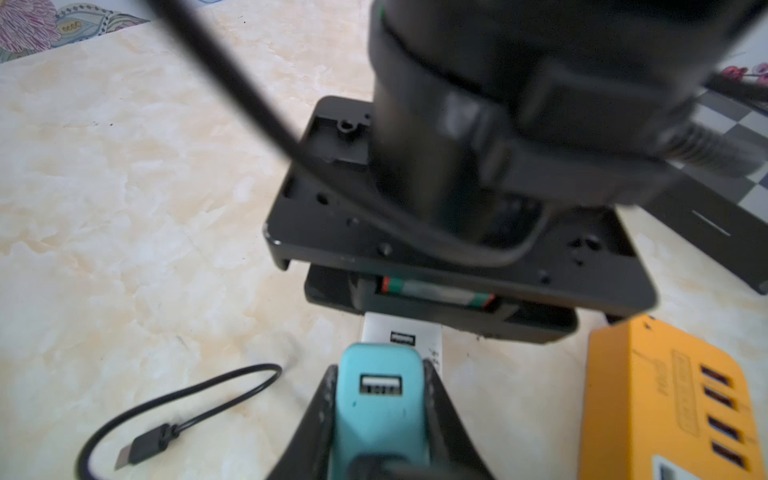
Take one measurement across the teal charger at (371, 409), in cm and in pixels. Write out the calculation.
Real size ≈ 2.5 cm
Endpoints: (335, 412), (424, 407)
Size in the image = sqrt((424 - 335)^2 + (412 - 407)^2) = 89 px
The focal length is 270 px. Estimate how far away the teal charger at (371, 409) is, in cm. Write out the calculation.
Distance = focal length * real size / size in the image = 270 * 2.5 / 89 = 7.6 cm
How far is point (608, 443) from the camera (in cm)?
11.9
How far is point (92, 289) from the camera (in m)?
0.163
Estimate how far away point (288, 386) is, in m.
0.140
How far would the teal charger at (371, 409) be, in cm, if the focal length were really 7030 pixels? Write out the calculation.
Distance = focal length * real size / size in the image = 7030 * 2.5 / 89 = 197.5 cm
